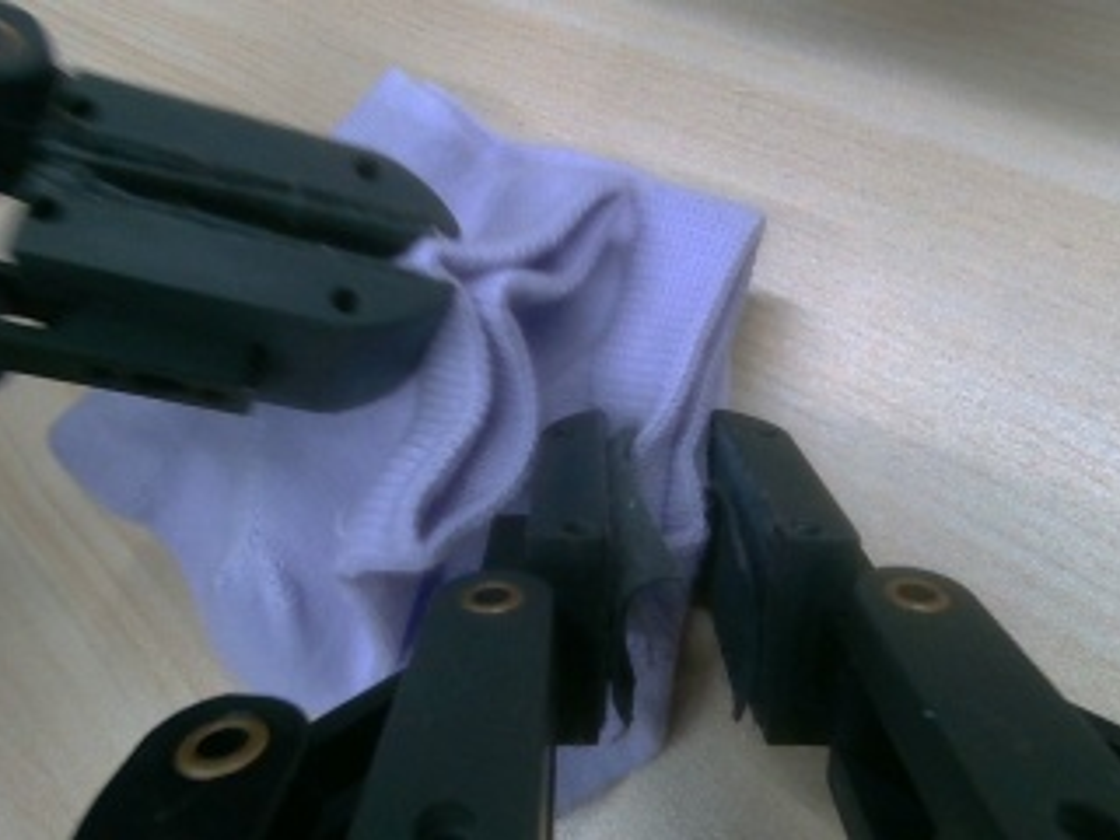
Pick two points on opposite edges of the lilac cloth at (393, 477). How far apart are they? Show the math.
True size ≈ 8.8 cm
Edges: (226, 655), (668, 187)
Size in pixels = √((668 − 226)² + (655 − 187)²) = 644 px
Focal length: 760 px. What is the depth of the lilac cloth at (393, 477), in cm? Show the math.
Distance from the camera = focal length × true size / size in pixels = 760 × 8.8 / 644 = 10.4 cm
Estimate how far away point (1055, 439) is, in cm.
10.0
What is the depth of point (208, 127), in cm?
7.8
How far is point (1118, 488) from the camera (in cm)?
9.6
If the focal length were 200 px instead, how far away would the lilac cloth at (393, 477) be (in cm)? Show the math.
Distance from the camera = focal length × true size / size in pixels = 200 × 8.8 / 644 = 2.7 cm
